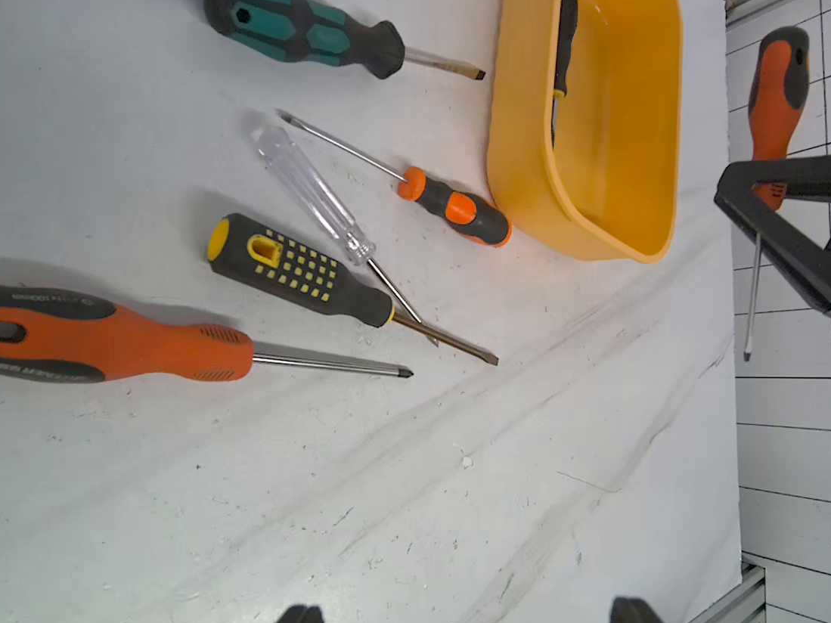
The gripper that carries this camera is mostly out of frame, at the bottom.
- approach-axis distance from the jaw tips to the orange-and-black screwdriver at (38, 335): 8.5 cm
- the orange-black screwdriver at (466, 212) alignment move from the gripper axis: right: 0.8 cm, up: 0.9 cm
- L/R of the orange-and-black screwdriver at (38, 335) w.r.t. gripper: left
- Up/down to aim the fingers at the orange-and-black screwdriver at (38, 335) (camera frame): up
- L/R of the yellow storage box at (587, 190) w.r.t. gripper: right
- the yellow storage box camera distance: 42.8 cm
